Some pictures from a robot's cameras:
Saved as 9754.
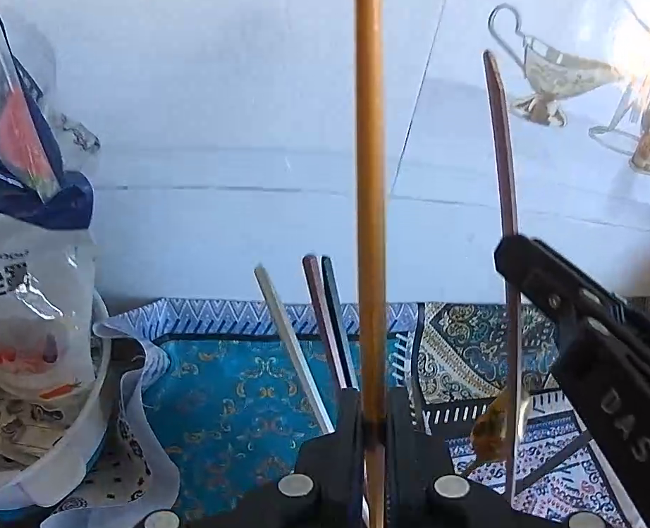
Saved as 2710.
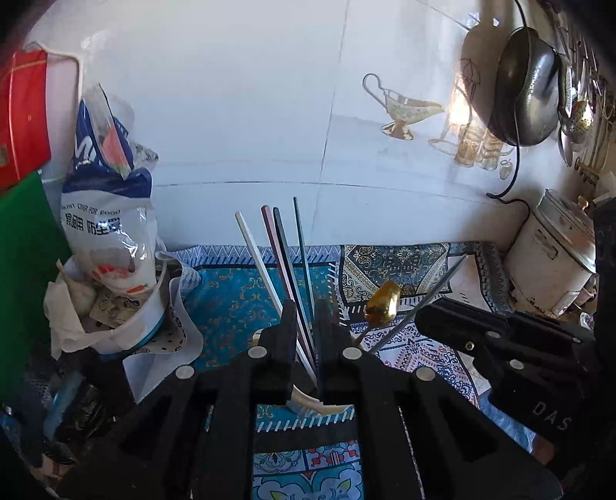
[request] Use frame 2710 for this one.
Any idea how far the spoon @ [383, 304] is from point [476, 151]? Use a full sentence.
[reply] The real-world distance between the spoon @ [383, 304] and point [476, 151] is approximately 320 millimeters.
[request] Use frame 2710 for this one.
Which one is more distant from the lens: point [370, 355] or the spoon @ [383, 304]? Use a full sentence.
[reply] Out of point [370, 355] and the spoon @ [383, 304], the one further from the camera is the spoon @ [383, 304].
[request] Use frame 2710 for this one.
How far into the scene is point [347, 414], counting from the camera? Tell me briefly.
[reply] From the lens, point [347, 414] is about 234 millimeters away.
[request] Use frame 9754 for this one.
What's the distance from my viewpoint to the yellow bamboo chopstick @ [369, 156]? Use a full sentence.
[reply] From where the picture was taken, the yellow bamboo chopstick @ [369, 156] is about 88 millimeters away.
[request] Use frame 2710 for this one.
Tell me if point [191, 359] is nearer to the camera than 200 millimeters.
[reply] no
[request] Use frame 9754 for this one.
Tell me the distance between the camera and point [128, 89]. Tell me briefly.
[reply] Point [128, 89] lies at roughly 238 millimeters from the camera.
